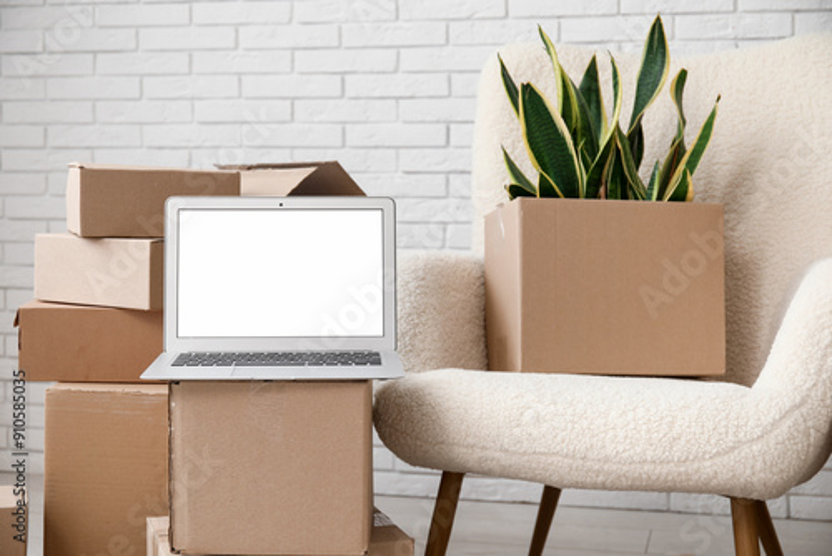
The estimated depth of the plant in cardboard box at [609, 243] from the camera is 1.94 meters.
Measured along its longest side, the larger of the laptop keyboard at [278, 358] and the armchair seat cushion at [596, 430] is the armchair seat cushion.
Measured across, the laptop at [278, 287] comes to 0.34 meters.
